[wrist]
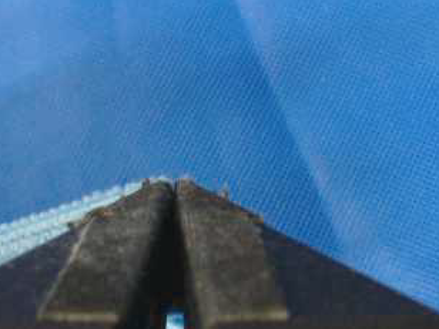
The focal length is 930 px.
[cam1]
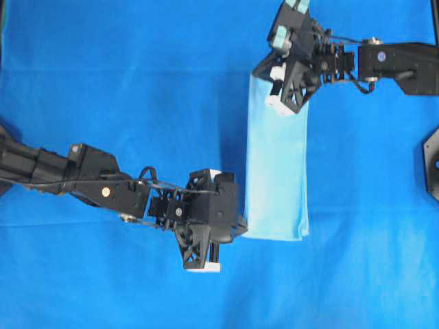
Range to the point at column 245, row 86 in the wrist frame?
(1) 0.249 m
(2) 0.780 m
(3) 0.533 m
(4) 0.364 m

(1) 0.249 m

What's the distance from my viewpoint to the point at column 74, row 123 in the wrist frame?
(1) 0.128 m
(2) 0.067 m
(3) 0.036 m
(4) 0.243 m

(4) 0.243 m

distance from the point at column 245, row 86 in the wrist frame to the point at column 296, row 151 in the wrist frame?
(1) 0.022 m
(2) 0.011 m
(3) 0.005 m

(1) 0.022 m

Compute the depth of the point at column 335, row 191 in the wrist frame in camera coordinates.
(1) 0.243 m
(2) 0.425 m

(1) 0.243 m

